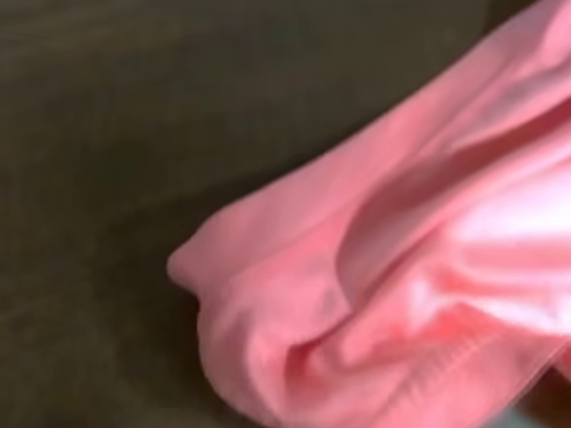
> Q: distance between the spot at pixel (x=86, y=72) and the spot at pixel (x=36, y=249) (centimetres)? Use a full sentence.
The straight-line distance between the spot at pixel (x=86, y=72) and the spot at pixel (x=36, y=249) is 5.3 cm.
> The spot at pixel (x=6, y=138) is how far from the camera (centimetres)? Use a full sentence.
The camera sees the spot at pixel (x=6, y=138) at a depth of 17.0 cm.
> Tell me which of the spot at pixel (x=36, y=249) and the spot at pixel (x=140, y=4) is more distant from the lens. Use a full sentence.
Between the spot at pixel (x=36, y=249) and the spot at pixel (x=140, y=4), the more distant from the lens is the spot at pixel (x=140, y=4).
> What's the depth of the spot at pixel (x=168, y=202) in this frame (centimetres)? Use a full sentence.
From where the picture was taken, the spot at pixel (x=168, y=202) is about 17.5 cm away.
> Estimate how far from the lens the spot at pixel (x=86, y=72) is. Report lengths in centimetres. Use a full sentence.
In this image, the depth of the spot at pixel (x=86, y=72) is roughly 18.4 cm.
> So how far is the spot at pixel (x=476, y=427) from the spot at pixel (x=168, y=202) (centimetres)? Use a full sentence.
A straight line from the spot at pixel (x=476, y=427) to the spot at pixel (x=168, y=202) would be 10.2 cm long.
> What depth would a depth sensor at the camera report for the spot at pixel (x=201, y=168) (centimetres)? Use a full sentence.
From the viewpoint of this photo, the spot at pixel (x=201, y=168) is 18.2 cm away.
